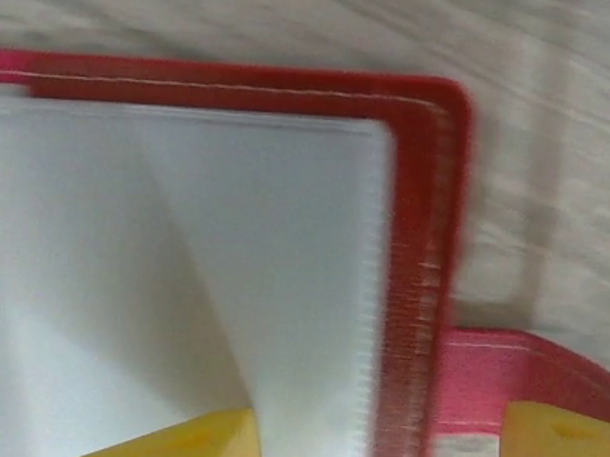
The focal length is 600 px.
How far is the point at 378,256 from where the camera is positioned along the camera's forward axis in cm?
8.9

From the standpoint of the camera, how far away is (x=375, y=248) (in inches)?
3.50

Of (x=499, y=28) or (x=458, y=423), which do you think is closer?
(x=499, y=28)

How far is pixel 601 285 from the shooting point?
0.305 ft

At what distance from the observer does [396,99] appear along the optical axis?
0.082 meters

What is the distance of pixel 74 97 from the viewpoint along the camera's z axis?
0.273 ft

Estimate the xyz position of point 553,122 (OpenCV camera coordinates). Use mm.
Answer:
(36, -15, 83)

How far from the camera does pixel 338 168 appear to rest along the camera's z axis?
8.5 cm

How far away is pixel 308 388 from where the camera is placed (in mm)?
97

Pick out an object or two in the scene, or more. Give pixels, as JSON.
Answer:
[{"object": "red-edged clear pocket", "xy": [190, 237]}]

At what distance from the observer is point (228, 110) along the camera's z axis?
8.3cm

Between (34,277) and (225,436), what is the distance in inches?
1.42

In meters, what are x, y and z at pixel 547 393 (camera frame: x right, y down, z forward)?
(0.040, 0.027, 0.096)

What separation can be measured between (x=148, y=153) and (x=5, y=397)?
46 mm

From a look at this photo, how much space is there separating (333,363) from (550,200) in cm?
4.2
